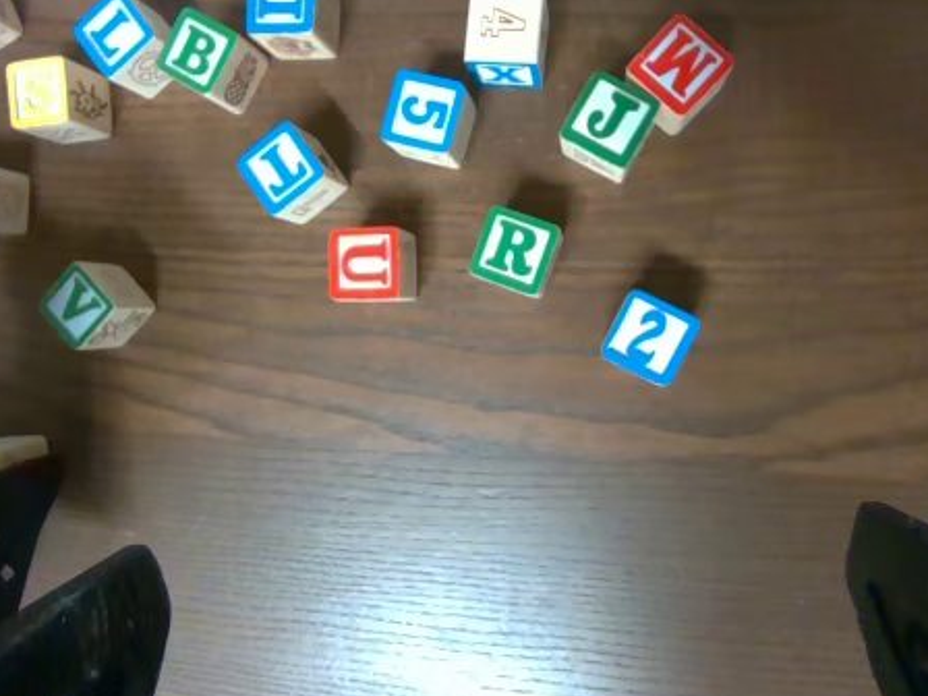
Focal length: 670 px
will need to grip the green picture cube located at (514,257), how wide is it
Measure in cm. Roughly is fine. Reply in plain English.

My estimate is 3cm.

